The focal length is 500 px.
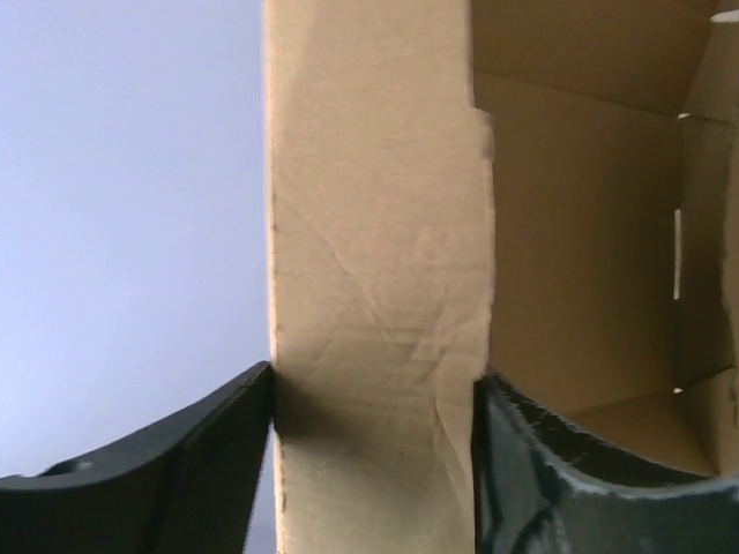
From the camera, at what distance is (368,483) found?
4.98 inches

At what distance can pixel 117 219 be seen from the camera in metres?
0.527

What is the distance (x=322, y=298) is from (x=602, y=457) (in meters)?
0.073

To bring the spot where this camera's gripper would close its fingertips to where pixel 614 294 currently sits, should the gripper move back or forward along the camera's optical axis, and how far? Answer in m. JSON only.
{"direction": "forward", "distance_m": 0.161}

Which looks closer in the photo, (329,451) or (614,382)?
(329,451)

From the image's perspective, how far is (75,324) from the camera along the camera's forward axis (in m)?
0.531

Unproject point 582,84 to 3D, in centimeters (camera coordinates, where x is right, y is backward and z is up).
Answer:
(12.8, -29.2, 11.6)

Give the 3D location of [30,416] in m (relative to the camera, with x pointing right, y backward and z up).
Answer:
(-0.355, -0.537, -0.146)

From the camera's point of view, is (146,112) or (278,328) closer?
(278,328)

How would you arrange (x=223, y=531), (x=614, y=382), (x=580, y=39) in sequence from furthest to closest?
(x=614, y=382) → (x=580, y=39) → (x=223, y=531)

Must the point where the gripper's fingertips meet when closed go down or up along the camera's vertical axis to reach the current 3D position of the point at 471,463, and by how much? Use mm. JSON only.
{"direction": "down", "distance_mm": 21}

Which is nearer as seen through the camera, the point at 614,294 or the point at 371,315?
the point at 371,315

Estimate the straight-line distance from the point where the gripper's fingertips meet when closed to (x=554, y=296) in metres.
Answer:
0.180

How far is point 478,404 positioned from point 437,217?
48mm

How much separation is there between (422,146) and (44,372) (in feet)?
1.827

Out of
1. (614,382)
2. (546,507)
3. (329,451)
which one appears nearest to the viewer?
(546,507)

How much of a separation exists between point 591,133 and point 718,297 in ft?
0.418

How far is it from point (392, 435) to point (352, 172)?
0.066 metres

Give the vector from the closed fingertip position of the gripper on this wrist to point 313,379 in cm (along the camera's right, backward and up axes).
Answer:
(-1.5, 2.1, -0.1)

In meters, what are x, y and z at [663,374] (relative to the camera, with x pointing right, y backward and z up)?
(0.194, -0.316, -0.064)

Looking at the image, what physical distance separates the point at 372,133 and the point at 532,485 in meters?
0.085

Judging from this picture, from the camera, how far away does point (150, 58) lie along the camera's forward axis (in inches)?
19.88

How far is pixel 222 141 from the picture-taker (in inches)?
20.87

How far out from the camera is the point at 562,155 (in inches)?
11.57

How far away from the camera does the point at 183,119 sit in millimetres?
522

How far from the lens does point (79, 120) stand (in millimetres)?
506

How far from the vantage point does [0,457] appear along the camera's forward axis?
0.538m
